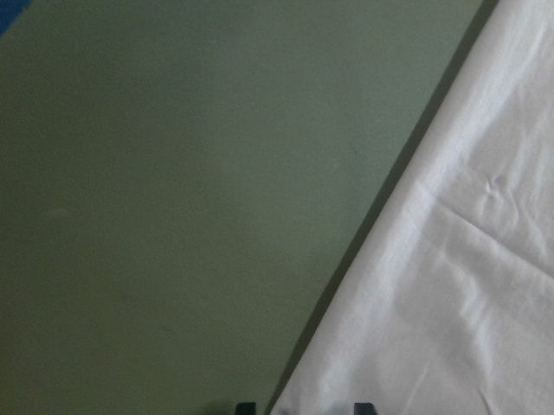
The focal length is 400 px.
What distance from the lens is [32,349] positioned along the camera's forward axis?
0.153 metres

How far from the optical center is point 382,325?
171 millimetres

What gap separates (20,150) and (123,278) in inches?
2.60

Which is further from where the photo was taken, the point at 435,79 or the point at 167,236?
the point at 435,79

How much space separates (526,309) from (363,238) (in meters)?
0.081

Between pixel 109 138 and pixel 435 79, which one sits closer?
pixel 109 138

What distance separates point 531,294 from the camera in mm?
180

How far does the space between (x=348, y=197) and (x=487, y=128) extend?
0.244 ft

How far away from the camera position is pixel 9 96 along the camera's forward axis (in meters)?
0.162

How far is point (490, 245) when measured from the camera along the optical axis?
0.591ft

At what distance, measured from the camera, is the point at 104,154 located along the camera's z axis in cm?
16.4

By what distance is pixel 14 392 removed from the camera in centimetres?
15.1

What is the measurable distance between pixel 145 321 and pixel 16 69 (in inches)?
4.52

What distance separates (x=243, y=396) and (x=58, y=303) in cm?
8.1

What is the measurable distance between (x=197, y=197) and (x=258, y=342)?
2.54 inches

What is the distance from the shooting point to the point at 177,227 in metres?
0.164

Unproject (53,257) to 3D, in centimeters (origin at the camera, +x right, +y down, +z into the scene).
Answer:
(-8.8, 1.9, 15.7)

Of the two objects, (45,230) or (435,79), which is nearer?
(45,230)

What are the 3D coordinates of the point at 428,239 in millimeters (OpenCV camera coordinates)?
(67, 13, 177)

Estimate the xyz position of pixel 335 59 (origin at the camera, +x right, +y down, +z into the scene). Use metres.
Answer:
(0.026, -0.067, 0.180)

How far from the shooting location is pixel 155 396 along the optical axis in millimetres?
157
